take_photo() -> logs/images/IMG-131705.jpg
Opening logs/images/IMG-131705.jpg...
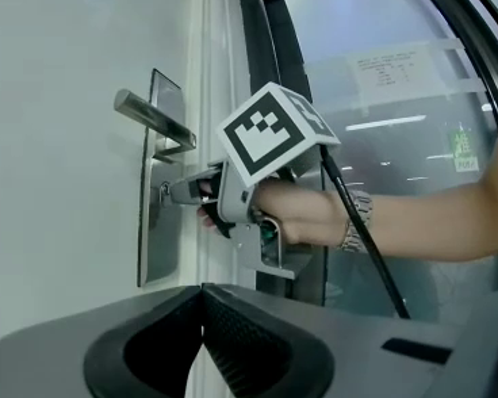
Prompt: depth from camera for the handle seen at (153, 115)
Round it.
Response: 19 cm

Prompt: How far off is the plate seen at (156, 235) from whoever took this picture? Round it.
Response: 26 cm

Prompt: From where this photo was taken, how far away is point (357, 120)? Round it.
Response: 65 cm

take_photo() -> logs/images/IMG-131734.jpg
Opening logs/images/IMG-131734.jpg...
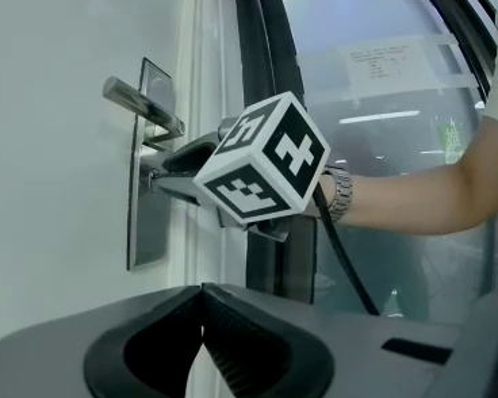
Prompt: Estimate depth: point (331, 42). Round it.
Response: 67 cm

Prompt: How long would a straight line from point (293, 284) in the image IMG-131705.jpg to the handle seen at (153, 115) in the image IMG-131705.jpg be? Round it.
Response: 65 cm

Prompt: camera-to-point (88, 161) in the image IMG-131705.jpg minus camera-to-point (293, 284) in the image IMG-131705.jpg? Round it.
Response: -49 cm

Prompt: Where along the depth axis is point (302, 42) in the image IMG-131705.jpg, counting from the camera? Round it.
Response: 73 cm

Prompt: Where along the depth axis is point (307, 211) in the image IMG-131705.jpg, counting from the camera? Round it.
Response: 19 cm

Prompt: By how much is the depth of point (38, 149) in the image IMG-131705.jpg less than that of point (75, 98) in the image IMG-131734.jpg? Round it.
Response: 4 cm

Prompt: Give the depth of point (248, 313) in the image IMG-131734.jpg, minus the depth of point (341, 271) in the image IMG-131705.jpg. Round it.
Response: -56 cm

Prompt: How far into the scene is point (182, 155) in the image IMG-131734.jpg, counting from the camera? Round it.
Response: 25 cm

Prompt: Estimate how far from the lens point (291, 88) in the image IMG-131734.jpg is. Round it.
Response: 72 cm

